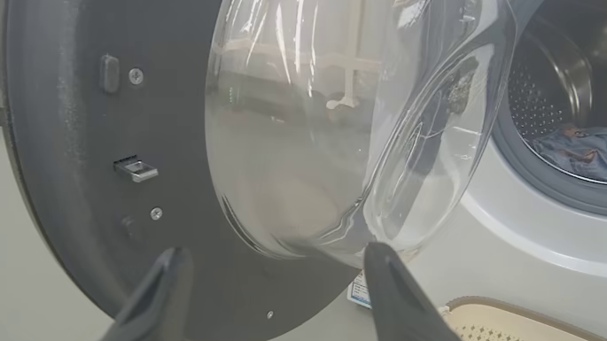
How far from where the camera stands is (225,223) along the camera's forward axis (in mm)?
285

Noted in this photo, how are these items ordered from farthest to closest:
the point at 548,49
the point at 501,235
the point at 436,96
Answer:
the point at 548,49
the point at 501,235
the point at 436,96

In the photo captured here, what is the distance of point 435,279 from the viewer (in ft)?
2.18

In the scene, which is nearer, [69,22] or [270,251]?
[69,22]

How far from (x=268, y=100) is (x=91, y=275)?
0.14 m

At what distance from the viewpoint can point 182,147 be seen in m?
0.24

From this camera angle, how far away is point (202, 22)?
22.0cm

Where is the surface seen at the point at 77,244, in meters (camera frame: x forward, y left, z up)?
(0.220, 0.117, -0.038)

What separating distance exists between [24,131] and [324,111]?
0.516 ft

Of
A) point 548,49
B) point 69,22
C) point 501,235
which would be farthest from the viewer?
point 548,49

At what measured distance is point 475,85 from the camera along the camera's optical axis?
342 millimetres

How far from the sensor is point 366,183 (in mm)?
289

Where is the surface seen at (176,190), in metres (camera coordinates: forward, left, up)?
(0.243, 0.071, -0.012)

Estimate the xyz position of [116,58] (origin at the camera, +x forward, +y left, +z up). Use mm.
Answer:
(192, 83, 50)

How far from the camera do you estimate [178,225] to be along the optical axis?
0.825ft

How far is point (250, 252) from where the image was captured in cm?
31.7

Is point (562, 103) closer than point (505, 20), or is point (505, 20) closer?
point (505, 20)

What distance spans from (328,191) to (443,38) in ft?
0.43

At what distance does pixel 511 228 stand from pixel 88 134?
557 millimetres

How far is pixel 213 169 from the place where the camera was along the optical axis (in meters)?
0.26

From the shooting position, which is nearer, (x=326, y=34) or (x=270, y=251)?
(x=326, y=34)

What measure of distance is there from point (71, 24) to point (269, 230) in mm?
180

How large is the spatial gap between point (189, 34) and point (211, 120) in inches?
2.01
